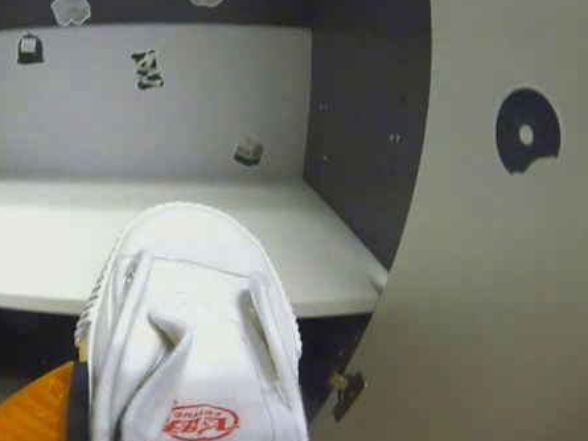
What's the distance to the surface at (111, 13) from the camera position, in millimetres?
391 mm
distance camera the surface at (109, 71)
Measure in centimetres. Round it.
42 cm
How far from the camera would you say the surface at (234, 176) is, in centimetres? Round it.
53 cm
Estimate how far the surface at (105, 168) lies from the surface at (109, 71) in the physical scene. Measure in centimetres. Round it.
14 cm
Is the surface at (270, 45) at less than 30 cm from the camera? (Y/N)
N
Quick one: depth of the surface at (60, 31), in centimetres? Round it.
38 cm
